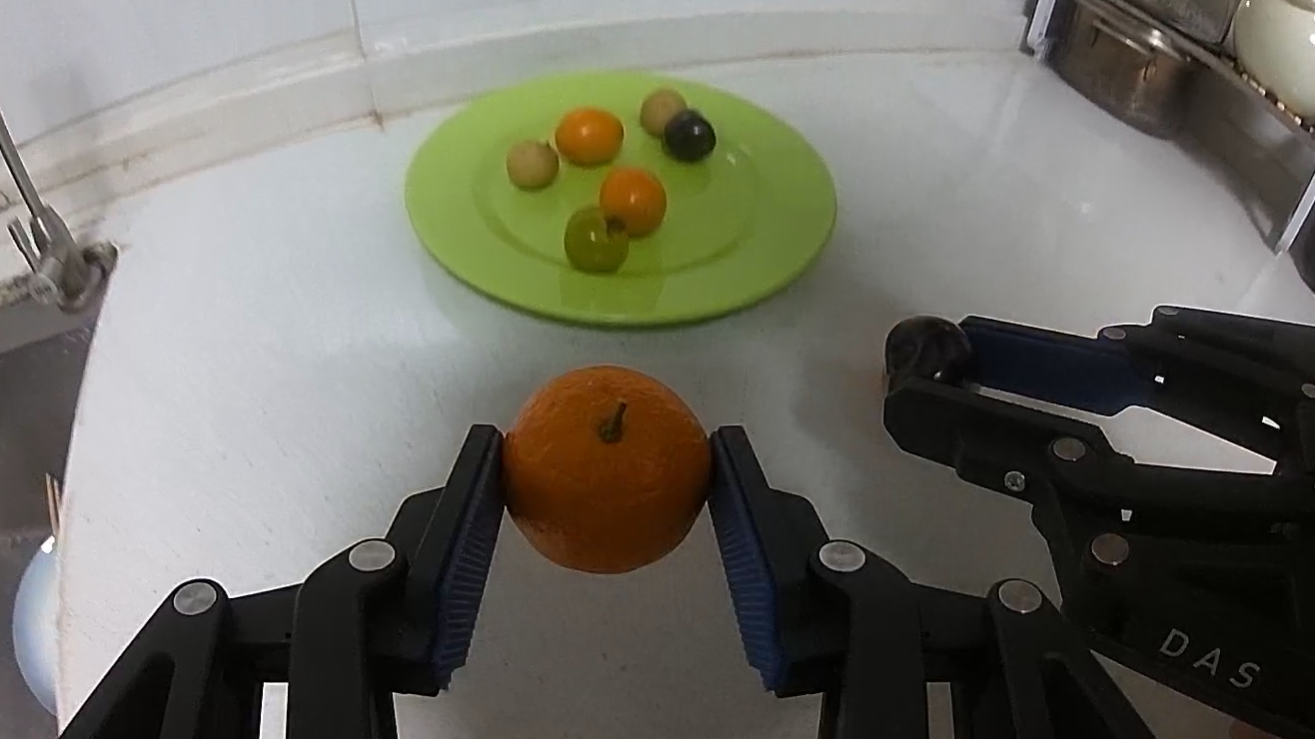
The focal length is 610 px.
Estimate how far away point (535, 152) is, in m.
0.303
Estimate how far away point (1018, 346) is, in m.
0.130
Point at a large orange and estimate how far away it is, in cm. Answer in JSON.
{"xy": [604, 456], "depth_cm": 10.1}
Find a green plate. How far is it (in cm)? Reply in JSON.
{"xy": [748, 218], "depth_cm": 29.9}
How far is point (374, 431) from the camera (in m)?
0.212
